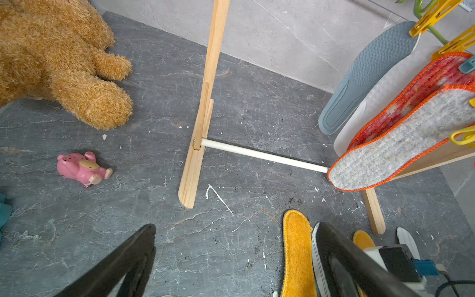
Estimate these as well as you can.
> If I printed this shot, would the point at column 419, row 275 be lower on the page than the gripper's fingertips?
Yes.
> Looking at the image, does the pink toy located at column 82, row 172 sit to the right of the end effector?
no
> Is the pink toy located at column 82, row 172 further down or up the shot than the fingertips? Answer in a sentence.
In the shot, the pink toy located at column 82, row 172 appears further up.
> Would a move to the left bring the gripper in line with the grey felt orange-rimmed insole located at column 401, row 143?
no
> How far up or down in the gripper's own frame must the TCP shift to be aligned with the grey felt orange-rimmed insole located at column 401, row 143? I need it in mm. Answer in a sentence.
Move the gripper 31 mm down.
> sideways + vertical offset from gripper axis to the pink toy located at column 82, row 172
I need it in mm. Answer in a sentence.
You'd move 219 mm left and 54 mm down.
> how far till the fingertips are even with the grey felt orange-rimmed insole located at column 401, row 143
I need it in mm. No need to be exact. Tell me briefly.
About 166 mm, forward only.
